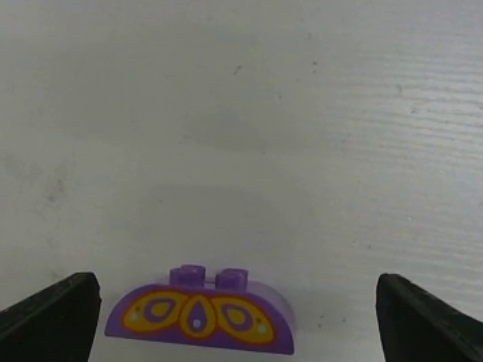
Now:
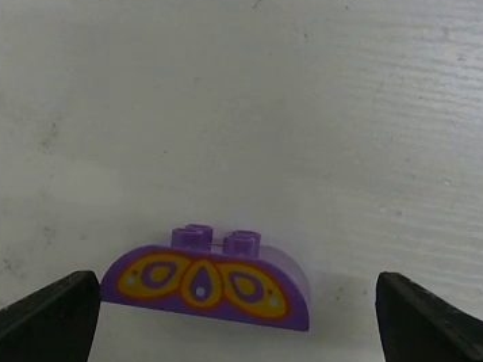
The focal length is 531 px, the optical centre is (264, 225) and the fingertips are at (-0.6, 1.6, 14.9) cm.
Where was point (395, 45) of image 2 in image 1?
[357, 101]
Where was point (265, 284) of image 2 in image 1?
[254, 313]
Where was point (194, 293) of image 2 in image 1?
[191, 325]
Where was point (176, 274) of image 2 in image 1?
[175, 309]
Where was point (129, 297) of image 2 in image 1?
[133, 331]
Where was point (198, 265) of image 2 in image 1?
[194, 300]
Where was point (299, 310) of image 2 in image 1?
[284, 336]
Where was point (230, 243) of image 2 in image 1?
[221, 279]
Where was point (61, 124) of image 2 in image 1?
[66, 179]
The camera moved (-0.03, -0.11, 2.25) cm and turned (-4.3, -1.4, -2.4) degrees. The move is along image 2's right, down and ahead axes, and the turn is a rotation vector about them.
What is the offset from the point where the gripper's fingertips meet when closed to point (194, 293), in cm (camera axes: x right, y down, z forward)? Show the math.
Match in image 1: (191, 325)
Lens distortion: small
Without the rotation = (191, 325) rotated by (4.3, 1.4, 2.4) degrees = (202, 281)
Parallax in y = 281 - 293 = -12 px
Pixels from centre = 281 - 225 = 56 px
Depth = (focal length * move down - pixels from centre * move ahead) / parallax = (531 * (-0.11) - 56 * 2.25) / (-12) = (-58.41 - 126) / (-12) = -184.41 / (-12) = 15.4 cm
Right of the camera = (x - centre x) * depth / focal length = (194 - 264) * 15.4 / 531 = -2.0 cm
Down from the camera = (y - centre y) * depth / focal length = (293 - 225) * 15.4 / 531 = 2.0 cm
Offset = (right, down, depth) - fingertips = (-2.0, 2.0, 15.4) - (-0.6, 1.6, 14.9) = (-1.4, 0.4, 0.5) cm
Between the fingers? yes
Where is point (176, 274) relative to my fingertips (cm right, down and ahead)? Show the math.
Match in image 1: (175, 309)
Lens distortion: small
Without the rotation = (175, 309) rotated by (4.3, 1.4, 2.4) degrees = (186, 265)
Parallax in x = 186 - 176 = 10 px
Pixels from centre = 186 - 264 = -78 px
Depth = (focal length * move right - pixels from centre * move ahead) / parallax = (531 * (-0.03) - (-78) * 2.25) / 10 = (-15.93 - (-175.5)) / 10 = 159.57 / 10 = 16.0 cm
Right of the camera = (x - centre x) * depth / focal length = (176 - 264) * 16.0 / 531 = -2.7 cm
Down from the camera = (y - centre y) * depth / focal length = (274 - 225) * 16.0 / 531 = 1.5 cm
Offset = (right, down, depth) - fingertips = (-2.7, 1.5, 16.0) - (-0.6, 1.6, 14.9) = (-2.1, -0.1, 1.1) cm
Between the fingers? maybe
